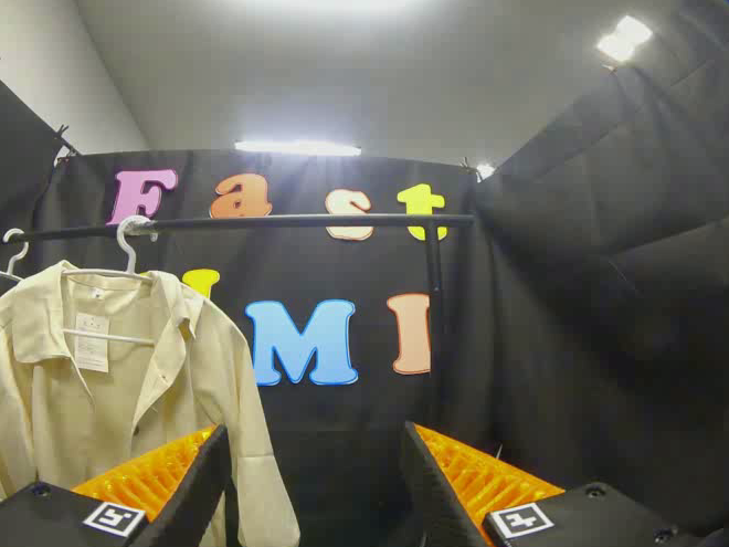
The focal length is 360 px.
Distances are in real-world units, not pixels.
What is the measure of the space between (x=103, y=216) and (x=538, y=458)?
1.793 meters

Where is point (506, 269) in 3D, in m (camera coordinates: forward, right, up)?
(1.169, 0.499, 0.019)

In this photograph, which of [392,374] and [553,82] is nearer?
[392,374]

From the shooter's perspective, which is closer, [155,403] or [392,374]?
[155,403]

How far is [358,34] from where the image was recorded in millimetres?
2127

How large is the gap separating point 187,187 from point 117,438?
3.906 feet

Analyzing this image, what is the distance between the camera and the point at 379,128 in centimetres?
318.6

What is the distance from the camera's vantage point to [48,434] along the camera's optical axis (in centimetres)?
26.5

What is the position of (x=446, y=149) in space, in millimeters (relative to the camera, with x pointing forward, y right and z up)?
(3447, 893, 1462)

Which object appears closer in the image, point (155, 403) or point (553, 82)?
point (155, 403)

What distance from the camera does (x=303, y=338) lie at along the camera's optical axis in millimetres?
1135

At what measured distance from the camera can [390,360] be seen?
1.168m

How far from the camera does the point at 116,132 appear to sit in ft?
8.298

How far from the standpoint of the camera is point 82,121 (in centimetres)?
203.8

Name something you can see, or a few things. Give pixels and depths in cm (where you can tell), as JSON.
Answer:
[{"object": "shirt", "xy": [107, 405], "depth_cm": 38.1}, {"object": "black rail", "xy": [229, 224], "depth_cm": 46.6}, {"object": "white hanger", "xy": [130, 253]}]

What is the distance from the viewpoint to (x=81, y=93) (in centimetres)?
187.2

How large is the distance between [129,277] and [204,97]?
302.5 centimetres

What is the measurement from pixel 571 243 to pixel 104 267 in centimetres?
153.8
